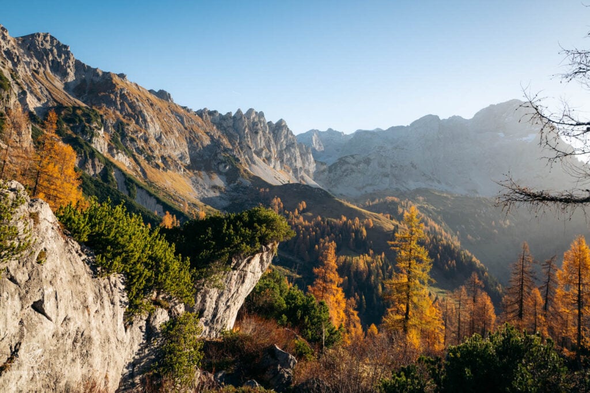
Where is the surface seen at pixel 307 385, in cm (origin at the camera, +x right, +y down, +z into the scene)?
(51, 779, 1149)

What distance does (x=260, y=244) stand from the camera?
1788 centimetres

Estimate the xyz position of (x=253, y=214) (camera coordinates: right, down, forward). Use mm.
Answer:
(-2790, 1212, 18594)

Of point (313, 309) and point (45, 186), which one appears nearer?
point (313, 309)

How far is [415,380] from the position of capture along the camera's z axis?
8.94 meters

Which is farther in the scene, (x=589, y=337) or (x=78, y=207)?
(x=589, y=337)

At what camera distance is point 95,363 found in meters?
8.83

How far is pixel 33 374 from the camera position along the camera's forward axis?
699cm

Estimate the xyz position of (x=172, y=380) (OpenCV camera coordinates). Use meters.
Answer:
(-4.91, 7.39, 11.17)

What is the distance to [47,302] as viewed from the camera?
7469 millimetres

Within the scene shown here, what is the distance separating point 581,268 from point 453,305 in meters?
35.0

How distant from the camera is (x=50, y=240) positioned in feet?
26.6

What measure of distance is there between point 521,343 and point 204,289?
1390 cm

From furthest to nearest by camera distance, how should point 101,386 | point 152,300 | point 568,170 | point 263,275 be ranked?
point 263,275 > point 152,300 > point 101,386 > point 568,170

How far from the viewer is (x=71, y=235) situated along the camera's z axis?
31.1 feet

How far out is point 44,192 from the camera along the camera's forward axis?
108ft

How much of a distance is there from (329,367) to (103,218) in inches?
443

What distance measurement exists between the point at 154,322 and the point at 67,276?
454 cm

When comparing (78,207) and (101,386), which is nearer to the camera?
(101,386)

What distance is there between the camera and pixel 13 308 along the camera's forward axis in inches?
264

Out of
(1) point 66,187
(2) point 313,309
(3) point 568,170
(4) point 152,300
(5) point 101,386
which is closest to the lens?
(3) point 568,170

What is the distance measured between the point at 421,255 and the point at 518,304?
22.3 metres

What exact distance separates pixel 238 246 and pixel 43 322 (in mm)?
10043
